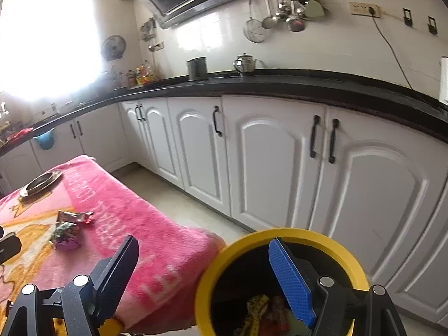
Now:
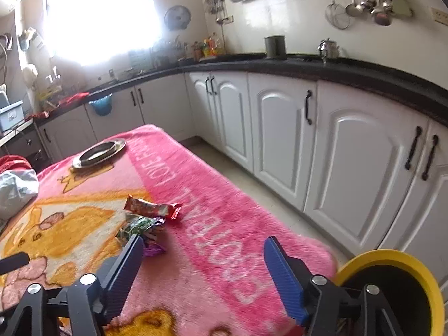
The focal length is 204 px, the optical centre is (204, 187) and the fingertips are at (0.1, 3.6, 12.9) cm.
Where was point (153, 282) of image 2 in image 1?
[71, 266]
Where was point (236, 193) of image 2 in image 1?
[134, 199]
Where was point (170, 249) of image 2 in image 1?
[84, 244]
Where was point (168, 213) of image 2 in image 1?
[84, 219]
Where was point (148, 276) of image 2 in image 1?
[69, 262]
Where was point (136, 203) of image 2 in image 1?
[63, 215]
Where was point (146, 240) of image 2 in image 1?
[67, 238]
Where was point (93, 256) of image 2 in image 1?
[35, 257]
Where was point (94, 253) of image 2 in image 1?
[36, 255]
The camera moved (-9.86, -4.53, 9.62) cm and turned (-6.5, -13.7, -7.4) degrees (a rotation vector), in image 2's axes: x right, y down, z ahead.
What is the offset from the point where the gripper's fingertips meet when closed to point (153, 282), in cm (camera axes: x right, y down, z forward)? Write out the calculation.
Same point in image 1: (71, 266)
Lens distortion: too large to triangulate
Estimated depth ≈ 22.8 cm
Right of the camera ≈ -6.3 cm
Down from the camera ≈ 11.8 cm
From the fingertips = (right, down, depth) − fingertips = (-6.3, 11.8, 22.8) − (0.1, 3.6, 12.9) = (-6.4, 8.2, 9.9) cm
Between the fingers? no
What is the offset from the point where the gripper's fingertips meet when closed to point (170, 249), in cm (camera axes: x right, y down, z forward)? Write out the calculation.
Same point in image 1: (84, 244)
Lens distortion: too large to triangulate
Estimated depth ≈ 26.7 cm
Right of the camera ≈ -4.5 cm
Down from the camera ≈ 8.5 cm
From the fingertips = (right, down, depth) − fingertips = (-4.5, 8.5, 26.7) − (0.1, 3.6, 12.9) = (-4.6, 4.9, 13.8) cm
Between the fingers? no
